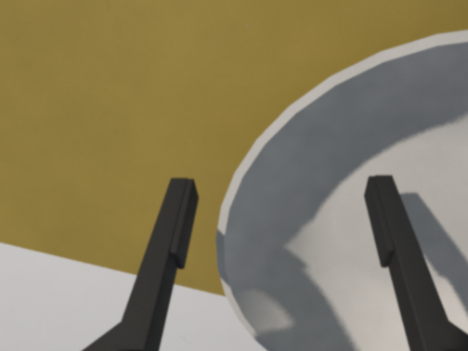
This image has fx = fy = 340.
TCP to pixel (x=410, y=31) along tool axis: 3.5 cm
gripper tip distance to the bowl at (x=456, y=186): 7.6 cm
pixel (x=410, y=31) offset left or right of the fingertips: Right: 4.6 cm
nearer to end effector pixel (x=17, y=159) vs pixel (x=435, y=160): Pixel (x=435, y=160)
